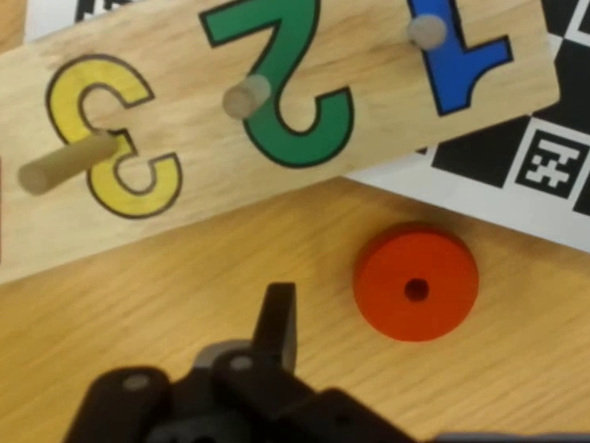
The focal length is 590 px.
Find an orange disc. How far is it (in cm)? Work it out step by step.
Pixel: (415, 274)
Edges: (353, 283), (478, 283)
Size in pixels = 478 - 353 = 125 px
Real size ≈ 3.6 cm
Depth = focal length × real size / size in pixels = 590 × 3.6 / 125 = 17.0 cm
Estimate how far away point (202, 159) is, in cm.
14.5
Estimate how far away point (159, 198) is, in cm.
14.9
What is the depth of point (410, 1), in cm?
13.0
